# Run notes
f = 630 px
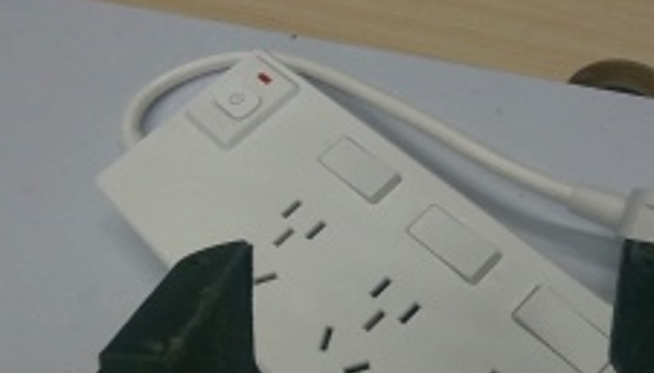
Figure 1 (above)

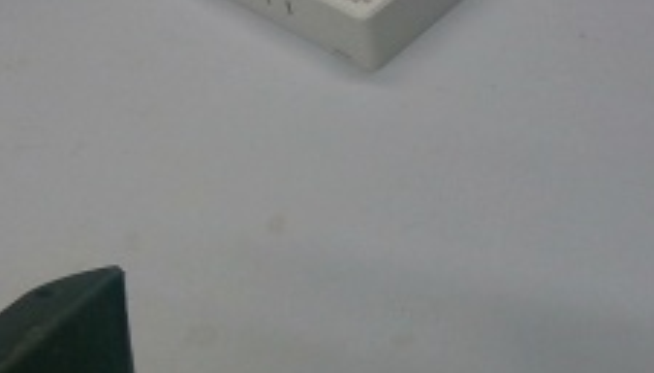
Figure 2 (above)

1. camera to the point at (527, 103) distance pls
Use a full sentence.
The estimated depth of the point at (527, 103) from the camera is 0.219 metres.
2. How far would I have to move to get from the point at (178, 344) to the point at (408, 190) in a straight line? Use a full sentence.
The point at (178, 344) and the point at (408, 190) are 0.085 metres apart.
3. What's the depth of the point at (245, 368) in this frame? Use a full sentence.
By my estimate, the point at (245, 368) is 0.176 metres from the camera.
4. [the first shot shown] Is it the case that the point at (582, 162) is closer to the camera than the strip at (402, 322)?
No.
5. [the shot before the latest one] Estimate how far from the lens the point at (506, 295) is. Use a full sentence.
The point at (506, 295) lies at roughly 0.184 metres from the camera.
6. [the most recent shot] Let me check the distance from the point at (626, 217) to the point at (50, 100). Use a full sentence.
The point at (626, 217) and the point at (50, 100) are 0.220 metres apart.
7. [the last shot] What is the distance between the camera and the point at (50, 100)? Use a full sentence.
Looking through the camera, the point at (50, 100) is about 0.266 metres away.
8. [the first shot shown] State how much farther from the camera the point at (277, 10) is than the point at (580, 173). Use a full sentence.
Compared with the point at (580, 173), the point at (277, 10) is farther from the lens by 0.113 metres.
